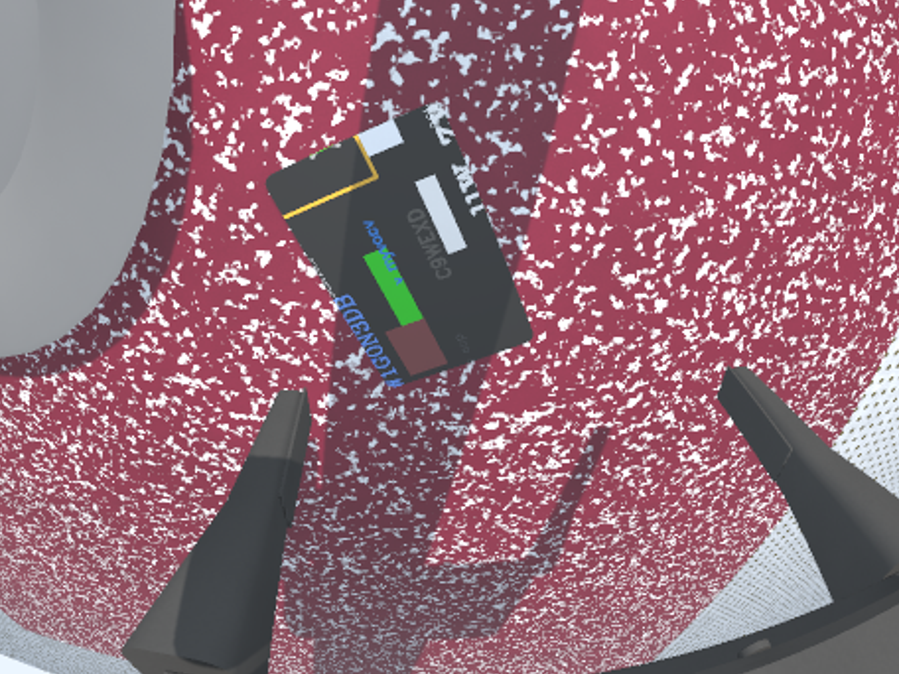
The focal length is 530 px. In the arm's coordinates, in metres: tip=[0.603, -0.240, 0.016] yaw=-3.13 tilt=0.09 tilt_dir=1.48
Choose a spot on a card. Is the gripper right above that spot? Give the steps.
Card: at (405, 247)
Where the gripper would land: (504, 292)
Error right in the picture ≈ -0.031 m
Error up in the picture ≈ 0.016 m
Picture right, in the arm's axes = (cos(yaw), sin(yaw)) = (cos(-3.13), sin(-3.13)) = (-1.000, -0.012)
Picture up, in the arm's axes = (-sin(yaw), cos(yaw)) = (0.012, -1.000)
Move = error right · picture right + error up · picture up = -0.031 · (-1.000, -0.012) + 0.016 · (0.012, -1.000) = (0.031, -0.016) m
Target = tip + move = (0.603, -0.240) + (0.031, -0.016) = (0.634, -0.256) m
Distance to move = √(0.031² + (-0.016)²) = 0.035 m
Lined up (within 0.02 m)? 0.035 ≥ 0.02, so no
